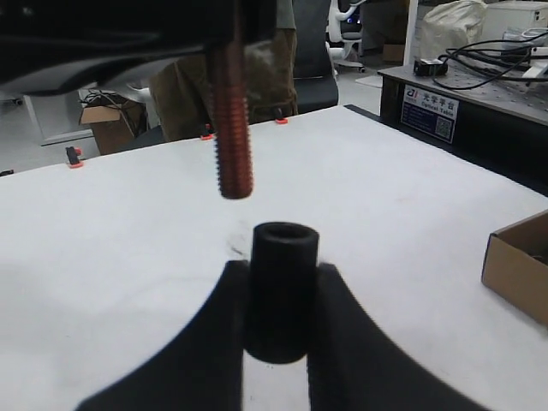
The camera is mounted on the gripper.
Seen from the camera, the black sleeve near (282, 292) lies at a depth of 11cm.
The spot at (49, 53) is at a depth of 10cm.
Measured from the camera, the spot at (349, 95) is 317cm away.
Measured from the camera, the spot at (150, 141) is 154cm away.
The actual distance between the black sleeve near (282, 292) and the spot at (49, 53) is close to 8cm.
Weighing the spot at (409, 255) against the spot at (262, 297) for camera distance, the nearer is the spot at (262, 297).
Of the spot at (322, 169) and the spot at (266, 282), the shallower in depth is the spot at (266, 282).
